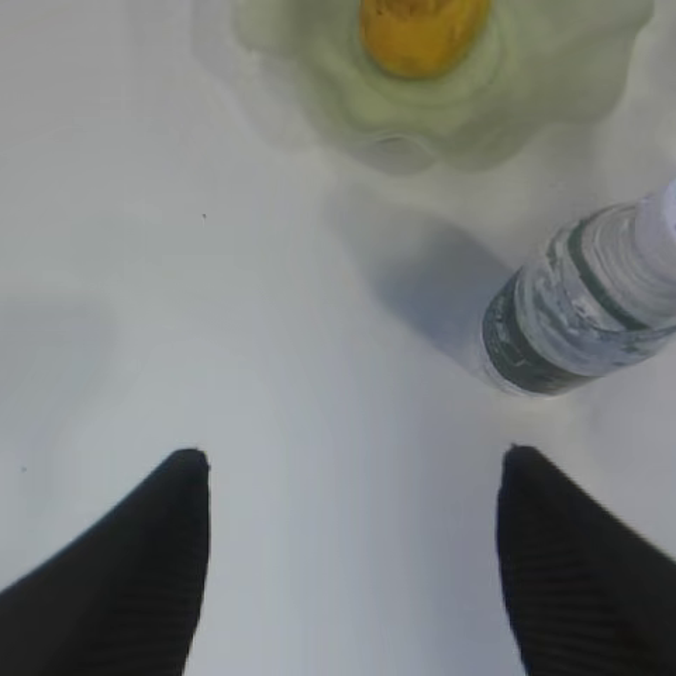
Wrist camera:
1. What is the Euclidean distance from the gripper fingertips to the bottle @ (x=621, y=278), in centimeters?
15 centimeters
